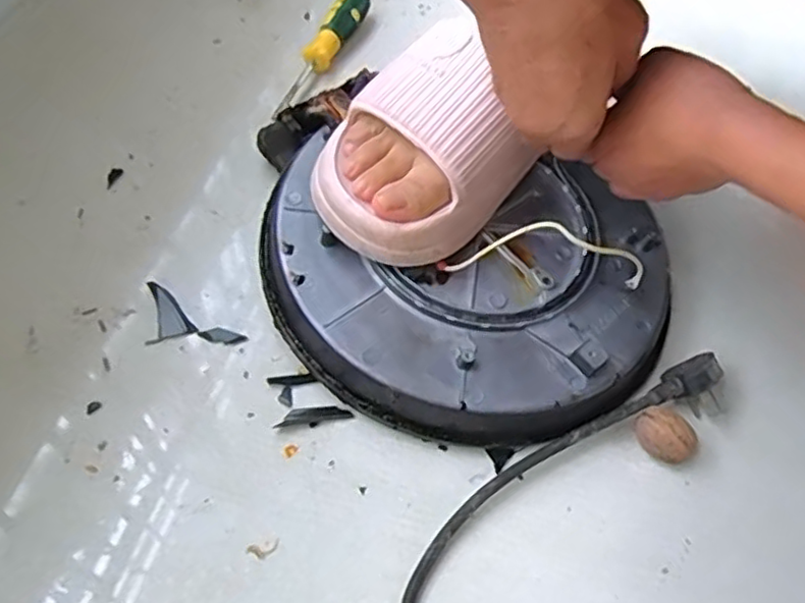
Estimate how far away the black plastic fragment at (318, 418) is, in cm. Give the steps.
Edge pixels: (276, 423), (353, 417)
True size: about 4.6 cm
Size in the image = sqrt((353 - 276)^2 + (423 - 417)^2) = 77 px
Focal length: about 660 px
Distance from the camera = focal length * true size / size in the image = 660 * 4.6 / 77 = 39.4 cm
